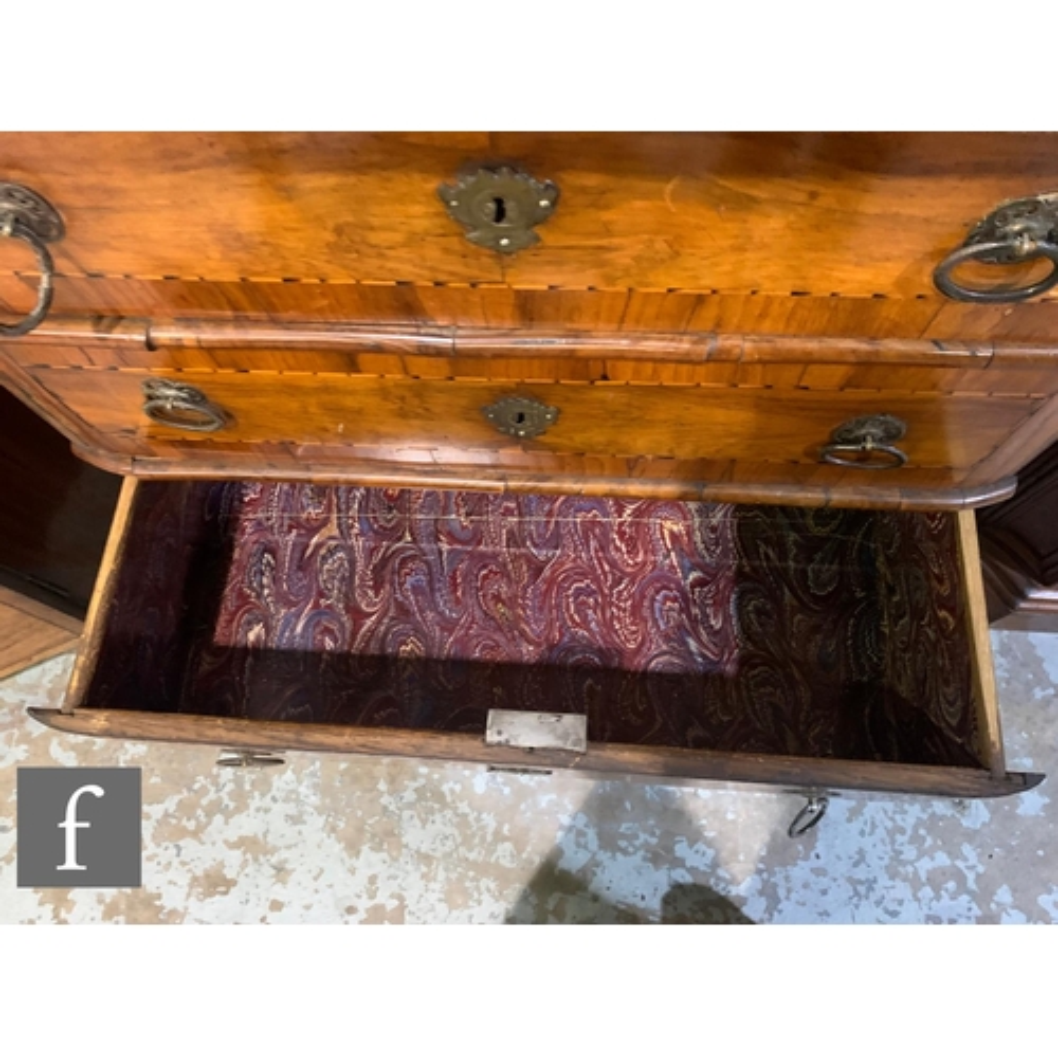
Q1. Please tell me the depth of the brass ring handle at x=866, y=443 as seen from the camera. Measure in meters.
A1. Maybe 0.989 meters.

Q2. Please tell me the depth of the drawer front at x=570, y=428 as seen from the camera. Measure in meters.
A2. Maybe 1.025 meters.

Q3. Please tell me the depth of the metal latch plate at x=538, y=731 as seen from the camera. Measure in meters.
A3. Maybe 1.034 meters.

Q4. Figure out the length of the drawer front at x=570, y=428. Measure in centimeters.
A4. Roughly 80.6 centimeters.

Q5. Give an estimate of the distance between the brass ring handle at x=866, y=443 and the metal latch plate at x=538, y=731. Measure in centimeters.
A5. I get 35.5 centimeters.

